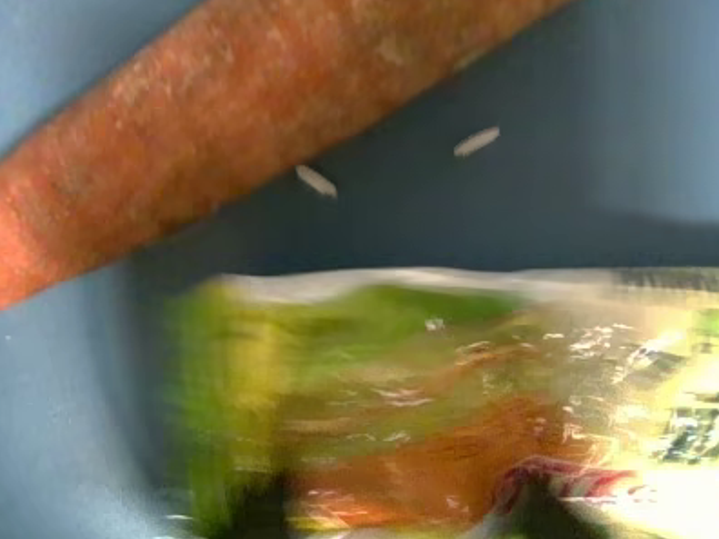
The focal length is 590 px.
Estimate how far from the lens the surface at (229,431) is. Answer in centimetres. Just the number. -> 8
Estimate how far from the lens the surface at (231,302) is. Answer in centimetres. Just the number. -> 8
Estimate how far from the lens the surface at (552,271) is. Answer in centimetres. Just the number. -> 9
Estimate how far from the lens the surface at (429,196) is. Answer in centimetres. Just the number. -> 9
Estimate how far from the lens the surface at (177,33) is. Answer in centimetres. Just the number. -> 8
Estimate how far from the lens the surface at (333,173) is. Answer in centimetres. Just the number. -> 9
